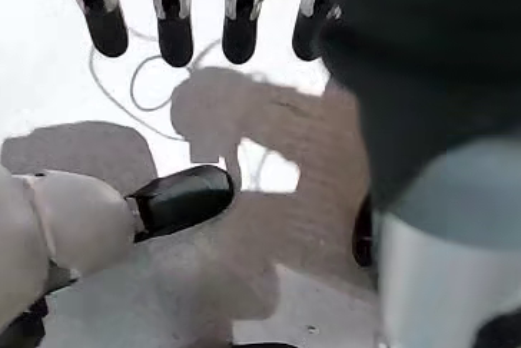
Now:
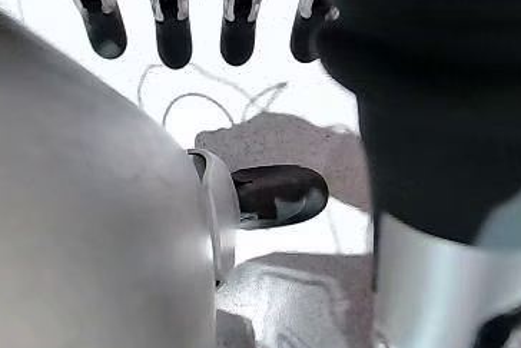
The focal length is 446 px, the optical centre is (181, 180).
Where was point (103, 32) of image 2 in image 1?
on the gripper
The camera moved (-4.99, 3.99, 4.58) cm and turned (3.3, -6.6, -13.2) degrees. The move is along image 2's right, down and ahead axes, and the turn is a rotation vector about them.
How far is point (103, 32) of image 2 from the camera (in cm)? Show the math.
In image 1: it moves with the camera, so can't triangulate
Estimated depth ≈ 17.6 cm
